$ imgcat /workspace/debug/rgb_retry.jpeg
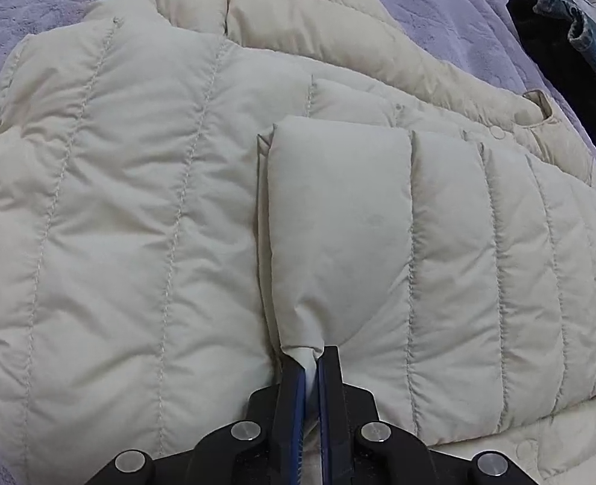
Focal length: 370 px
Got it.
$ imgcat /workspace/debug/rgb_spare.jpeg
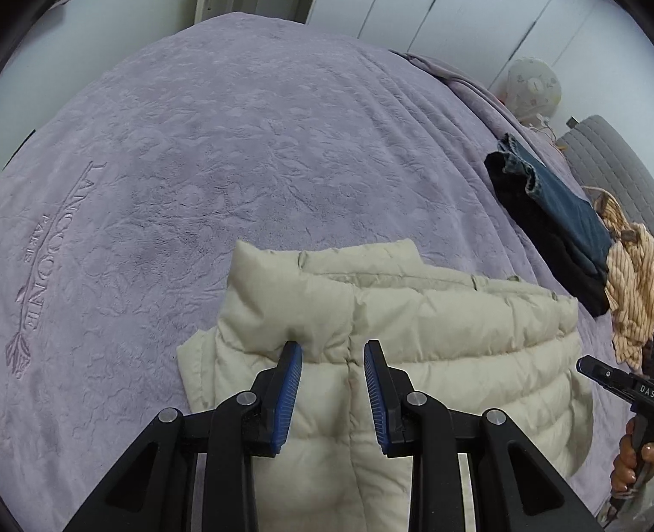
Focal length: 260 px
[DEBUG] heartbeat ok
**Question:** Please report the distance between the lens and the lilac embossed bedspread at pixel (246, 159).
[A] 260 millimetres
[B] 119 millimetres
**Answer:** [A]

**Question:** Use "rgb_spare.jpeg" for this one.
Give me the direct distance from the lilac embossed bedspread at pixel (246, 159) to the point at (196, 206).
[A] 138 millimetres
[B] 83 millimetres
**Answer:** [B]

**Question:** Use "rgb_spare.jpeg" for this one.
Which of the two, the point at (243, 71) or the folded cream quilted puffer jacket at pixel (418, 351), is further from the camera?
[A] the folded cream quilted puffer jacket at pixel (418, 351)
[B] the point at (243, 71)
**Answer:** [B]

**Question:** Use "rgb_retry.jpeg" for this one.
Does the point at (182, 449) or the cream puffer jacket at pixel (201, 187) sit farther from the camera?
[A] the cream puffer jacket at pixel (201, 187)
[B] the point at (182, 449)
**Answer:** [A]

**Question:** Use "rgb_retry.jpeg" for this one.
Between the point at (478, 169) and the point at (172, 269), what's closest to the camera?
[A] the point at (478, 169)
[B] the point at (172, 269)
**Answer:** [B]

